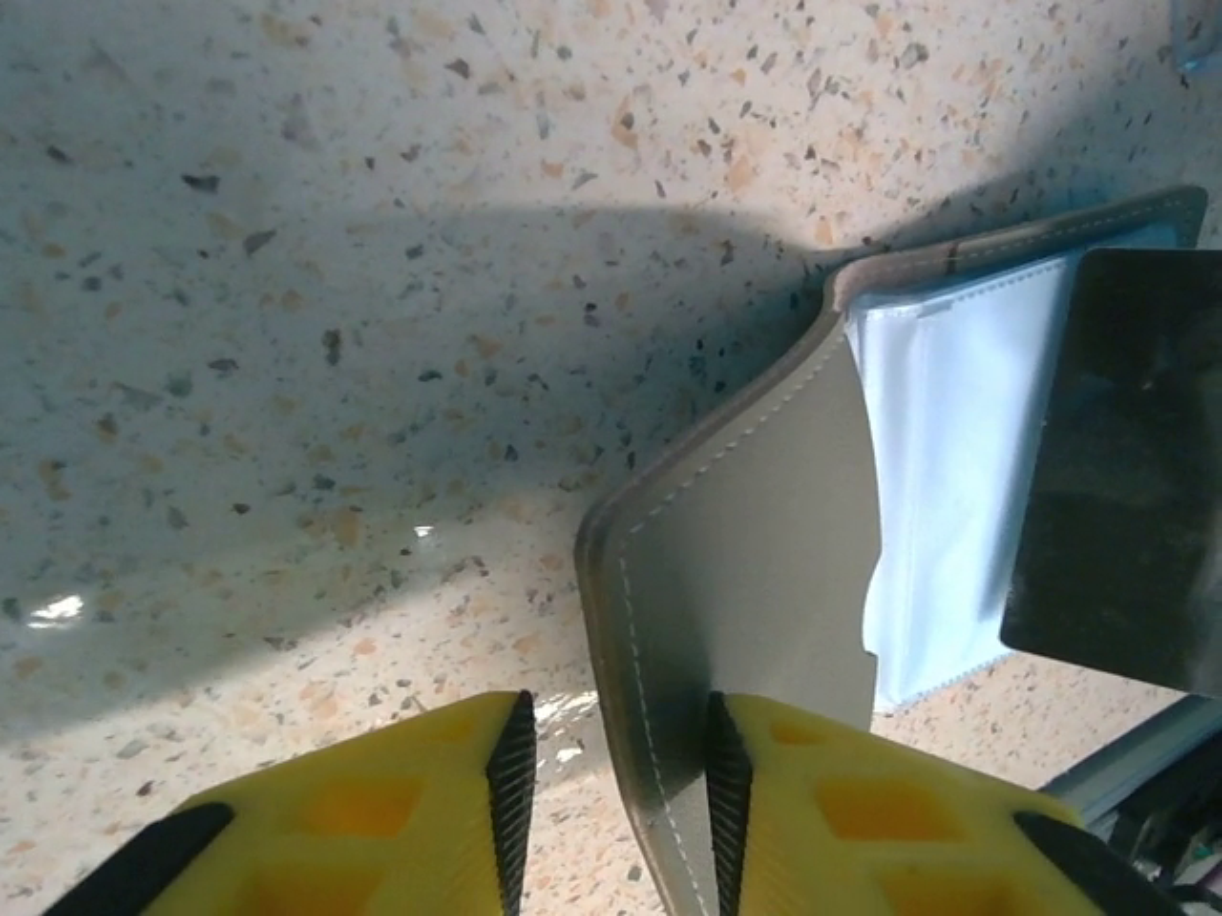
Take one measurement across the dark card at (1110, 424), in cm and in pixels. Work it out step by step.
True size ≈ 8.1 cm
Edge pixels: (1110, 250), (1110, 672)
Size in the image = 672 - 250 = 422 px
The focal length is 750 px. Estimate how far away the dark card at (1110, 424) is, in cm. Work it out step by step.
Depth = focal length * true size / size in the image = 750 * 8.1 / 422 = 14.4 cm
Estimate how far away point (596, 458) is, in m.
0.12
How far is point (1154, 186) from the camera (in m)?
0.16
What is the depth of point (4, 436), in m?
0.08
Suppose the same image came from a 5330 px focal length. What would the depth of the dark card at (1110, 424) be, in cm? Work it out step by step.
Depth = focal length * true size / size in the image = 5330 * 8.1 / 422 = 102.3 cm
